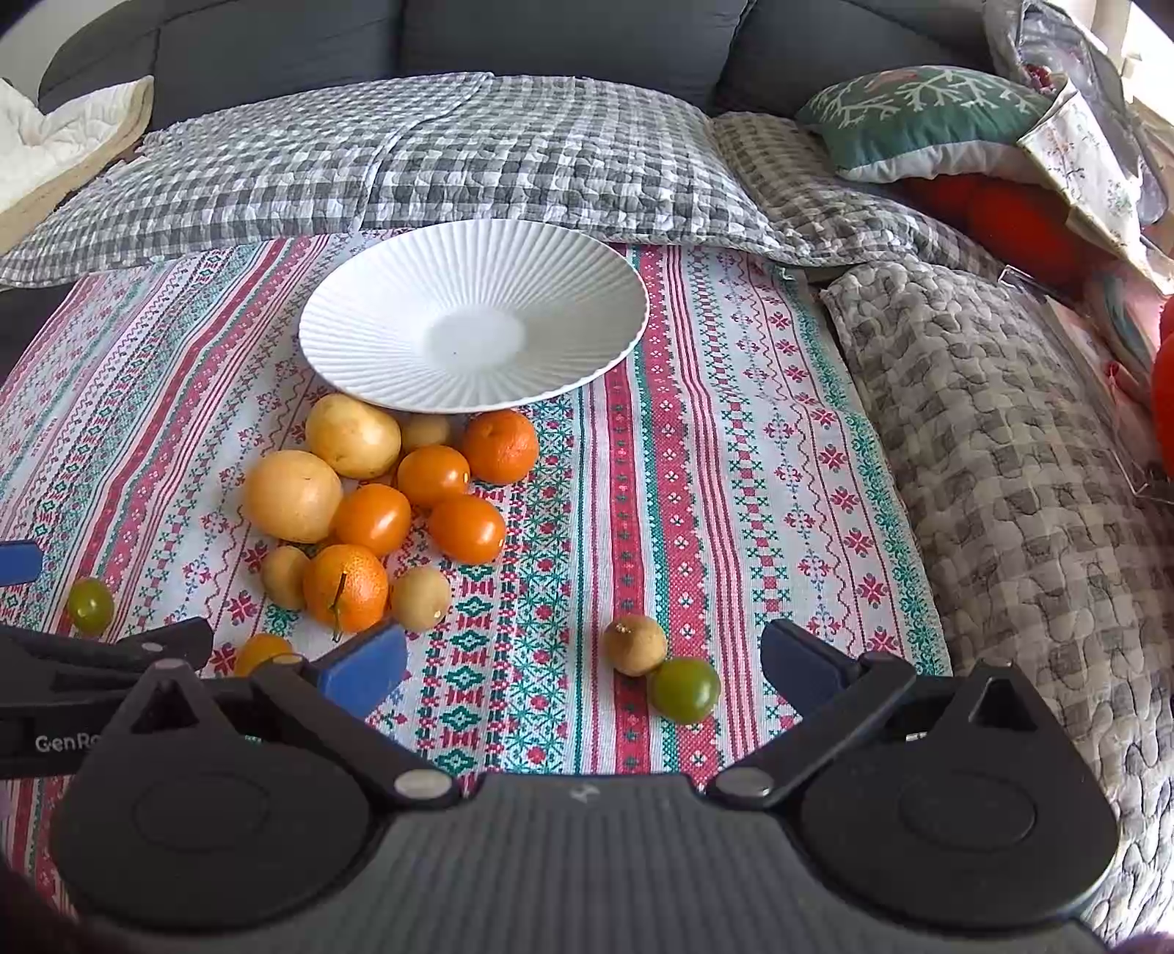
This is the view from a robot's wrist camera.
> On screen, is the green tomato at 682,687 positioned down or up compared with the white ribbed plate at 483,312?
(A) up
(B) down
(B)
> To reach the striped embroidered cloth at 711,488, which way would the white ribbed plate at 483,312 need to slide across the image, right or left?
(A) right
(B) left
(A)
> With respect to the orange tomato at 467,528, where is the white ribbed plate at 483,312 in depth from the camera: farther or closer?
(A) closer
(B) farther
(B)
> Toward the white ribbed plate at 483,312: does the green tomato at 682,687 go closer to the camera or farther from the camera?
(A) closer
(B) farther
(B)
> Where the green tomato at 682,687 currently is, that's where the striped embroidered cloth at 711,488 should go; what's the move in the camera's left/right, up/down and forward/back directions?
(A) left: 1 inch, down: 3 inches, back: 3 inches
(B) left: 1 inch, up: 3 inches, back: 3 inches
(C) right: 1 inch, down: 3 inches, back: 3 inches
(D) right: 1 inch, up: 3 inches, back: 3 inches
(A)
